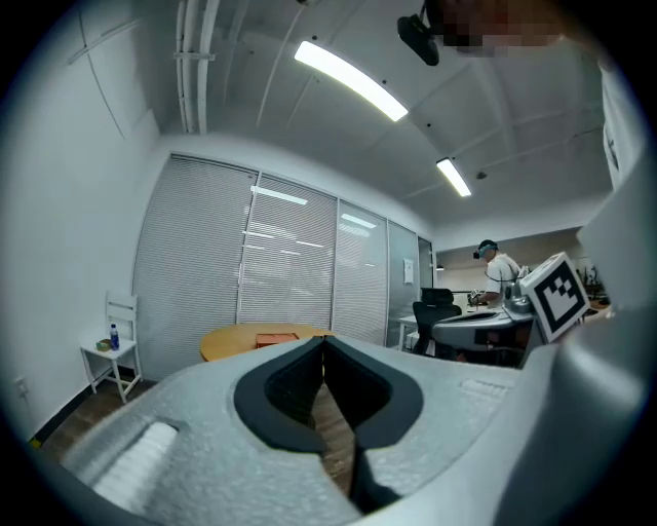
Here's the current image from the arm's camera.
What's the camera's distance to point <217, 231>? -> 135.2 cm
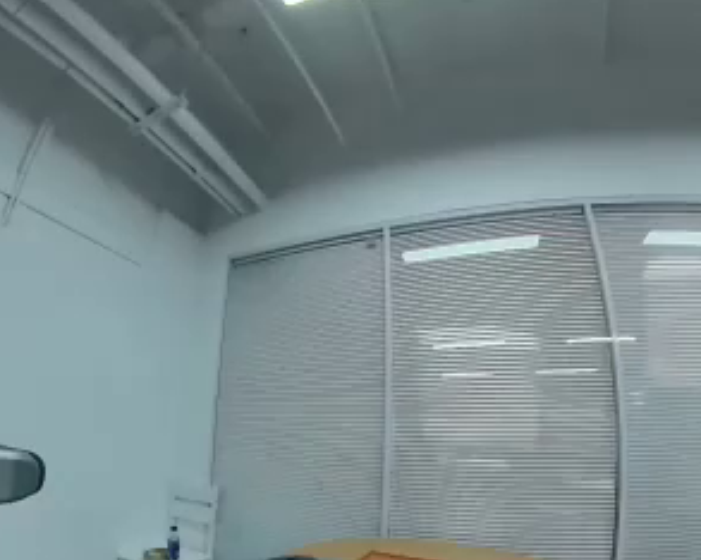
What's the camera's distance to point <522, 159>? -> 215.5 cm
